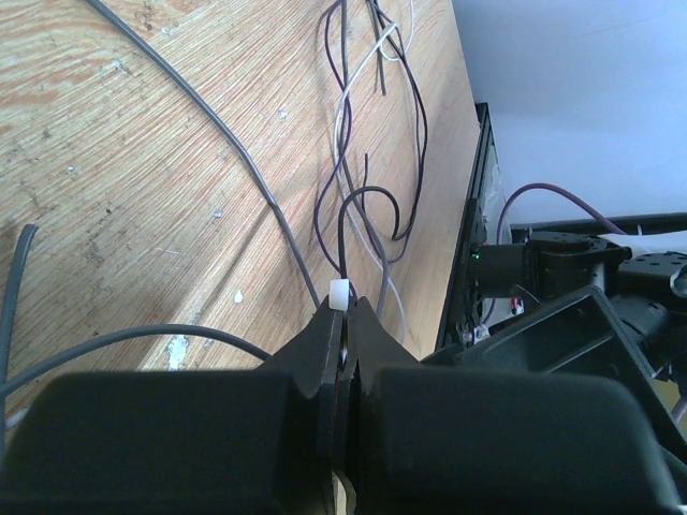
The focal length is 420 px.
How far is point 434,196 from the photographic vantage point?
409 mm

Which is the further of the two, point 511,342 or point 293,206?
point 293,206

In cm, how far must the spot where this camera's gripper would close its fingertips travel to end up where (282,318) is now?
5.5

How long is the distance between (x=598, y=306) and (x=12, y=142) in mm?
232

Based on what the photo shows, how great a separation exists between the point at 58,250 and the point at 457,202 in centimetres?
43.5

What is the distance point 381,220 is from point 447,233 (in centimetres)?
16.4

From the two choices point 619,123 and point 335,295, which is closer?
point 335,295

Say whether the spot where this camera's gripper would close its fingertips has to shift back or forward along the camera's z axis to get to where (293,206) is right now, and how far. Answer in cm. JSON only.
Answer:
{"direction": "forward", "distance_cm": 6.0}

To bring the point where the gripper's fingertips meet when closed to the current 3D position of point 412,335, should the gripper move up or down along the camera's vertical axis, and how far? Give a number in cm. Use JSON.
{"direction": "down", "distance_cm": 4.5}

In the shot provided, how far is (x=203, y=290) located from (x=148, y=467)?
0.441 ft

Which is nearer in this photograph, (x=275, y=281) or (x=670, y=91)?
(x=275, y=281)

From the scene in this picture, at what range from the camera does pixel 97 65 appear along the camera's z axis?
4.95 inches

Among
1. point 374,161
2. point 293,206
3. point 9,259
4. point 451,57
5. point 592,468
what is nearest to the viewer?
point 592,468

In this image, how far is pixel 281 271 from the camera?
0.658 ft

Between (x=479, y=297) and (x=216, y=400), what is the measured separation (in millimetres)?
487

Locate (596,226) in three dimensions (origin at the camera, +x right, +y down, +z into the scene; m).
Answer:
(0.461, -0.058, 0.761)

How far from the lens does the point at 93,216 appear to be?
0.123m

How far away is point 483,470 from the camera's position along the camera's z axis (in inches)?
1.16

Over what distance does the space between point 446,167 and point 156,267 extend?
0.368m

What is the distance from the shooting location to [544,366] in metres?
0.188

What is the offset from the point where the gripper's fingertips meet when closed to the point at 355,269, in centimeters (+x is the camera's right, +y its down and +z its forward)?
(1.4, -1.1, 11.5)

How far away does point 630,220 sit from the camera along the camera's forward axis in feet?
2.409

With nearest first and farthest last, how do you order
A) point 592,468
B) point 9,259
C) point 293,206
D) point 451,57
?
1. point 592,468
2. point 9,259
3. point 293,206
4. point 451,57

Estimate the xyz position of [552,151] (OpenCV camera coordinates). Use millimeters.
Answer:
(346, -177, 692)

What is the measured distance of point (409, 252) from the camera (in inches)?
13.64

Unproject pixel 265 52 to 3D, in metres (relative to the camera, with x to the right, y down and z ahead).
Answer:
(-0.037, -0.097, 0.195)

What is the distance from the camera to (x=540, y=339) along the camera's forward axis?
7.56 inches
